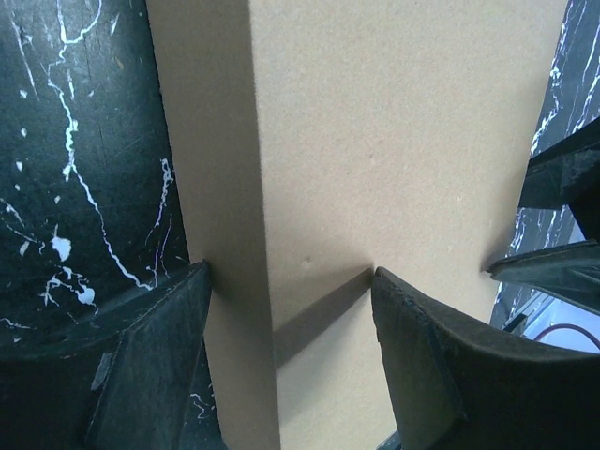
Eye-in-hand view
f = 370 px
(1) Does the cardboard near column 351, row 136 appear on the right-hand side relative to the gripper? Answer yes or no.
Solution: yes
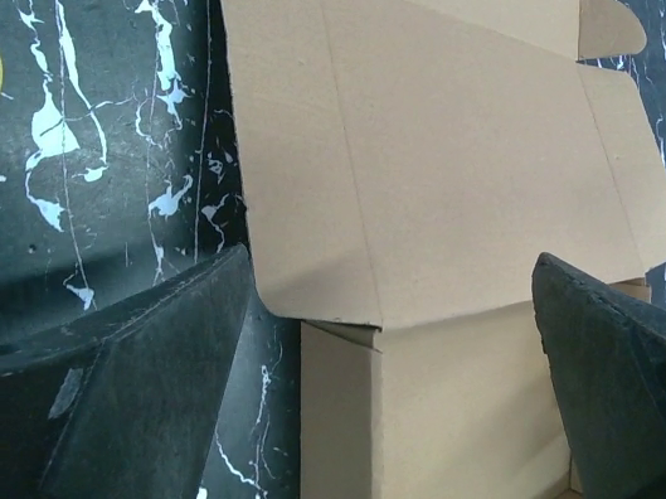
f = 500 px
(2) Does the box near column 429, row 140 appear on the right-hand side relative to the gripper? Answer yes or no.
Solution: yes
